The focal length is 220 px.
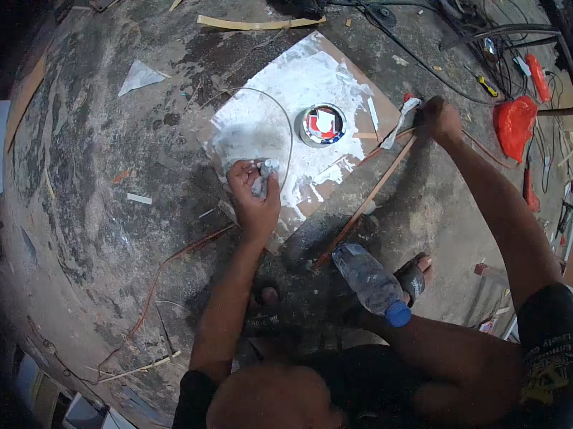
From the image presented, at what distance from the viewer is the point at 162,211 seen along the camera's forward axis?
1.361 ft

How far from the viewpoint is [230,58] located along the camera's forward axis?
36.2 cm

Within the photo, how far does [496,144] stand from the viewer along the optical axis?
452 millimetres

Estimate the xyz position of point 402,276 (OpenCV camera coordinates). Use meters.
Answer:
(0.283, 0.155, 0.473)

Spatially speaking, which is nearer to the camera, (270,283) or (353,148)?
(353,148)

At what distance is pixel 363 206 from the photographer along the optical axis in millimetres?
454

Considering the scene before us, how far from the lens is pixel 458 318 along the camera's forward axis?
59.8 centimetres

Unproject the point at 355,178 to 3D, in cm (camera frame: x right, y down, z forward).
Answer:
(14.2, -7.5, 43.6)

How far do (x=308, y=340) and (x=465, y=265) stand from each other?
1.858 ft

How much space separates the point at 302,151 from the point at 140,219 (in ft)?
1.244

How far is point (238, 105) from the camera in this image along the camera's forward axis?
0.384m

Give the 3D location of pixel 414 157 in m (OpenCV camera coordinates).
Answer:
(0.296, -0.138, 0.440)

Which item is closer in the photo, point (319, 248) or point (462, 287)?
point (319, 248)

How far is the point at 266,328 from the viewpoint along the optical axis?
48.7 cm

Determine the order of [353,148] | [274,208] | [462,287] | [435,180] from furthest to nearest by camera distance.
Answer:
[462,287], [435,180], [353,148], [274,208]

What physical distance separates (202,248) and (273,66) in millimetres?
401

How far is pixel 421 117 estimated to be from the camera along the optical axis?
1.367ft

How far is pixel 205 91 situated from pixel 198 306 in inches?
18.71

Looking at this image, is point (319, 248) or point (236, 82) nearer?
point (236, 82)

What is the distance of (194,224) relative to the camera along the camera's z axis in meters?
0.427

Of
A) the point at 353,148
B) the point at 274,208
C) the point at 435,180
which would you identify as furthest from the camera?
the point at 435,180

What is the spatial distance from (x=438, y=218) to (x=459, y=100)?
14.20 inches

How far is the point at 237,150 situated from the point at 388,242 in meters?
0.390
